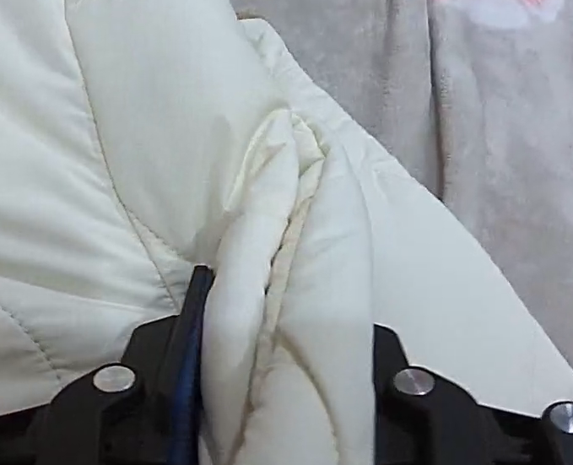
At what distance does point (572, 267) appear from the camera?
0.208 metres

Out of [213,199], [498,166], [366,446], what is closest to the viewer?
[366,446]

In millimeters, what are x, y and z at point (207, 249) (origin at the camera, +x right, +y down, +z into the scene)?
(-20, 5, 134)

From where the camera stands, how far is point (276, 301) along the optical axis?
9.9 cm

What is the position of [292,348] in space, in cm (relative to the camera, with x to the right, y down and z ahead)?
(0.1, 2.0, 8.7)

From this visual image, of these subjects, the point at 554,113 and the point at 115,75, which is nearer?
the point at 115,75

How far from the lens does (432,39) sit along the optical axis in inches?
10.88

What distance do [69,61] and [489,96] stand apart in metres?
0.207

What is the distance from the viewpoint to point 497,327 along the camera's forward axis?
0.142m

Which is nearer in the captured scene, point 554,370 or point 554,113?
point 554,370

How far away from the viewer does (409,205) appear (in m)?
0.158

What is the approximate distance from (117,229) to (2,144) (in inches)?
1.70

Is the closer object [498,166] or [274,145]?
[274,145]

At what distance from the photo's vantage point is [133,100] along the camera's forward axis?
0.137 m

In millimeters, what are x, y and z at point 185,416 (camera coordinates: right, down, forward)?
(-16, 30, 79)

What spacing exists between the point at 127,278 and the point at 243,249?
0.155ft

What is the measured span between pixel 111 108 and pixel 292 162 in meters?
0.055

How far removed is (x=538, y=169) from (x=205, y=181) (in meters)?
0.175

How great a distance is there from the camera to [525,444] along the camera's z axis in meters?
0.071

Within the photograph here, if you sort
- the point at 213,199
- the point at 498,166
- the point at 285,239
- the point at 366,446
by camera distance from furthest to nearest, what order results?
the point at 498,166 > the point at 213,199 > the point at 285,239 > the point at 366,446

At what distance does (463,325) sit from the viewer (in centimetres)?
14.1

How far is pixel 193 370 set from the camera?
8.9cm

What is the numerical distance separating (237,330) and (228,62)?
78 millimetres
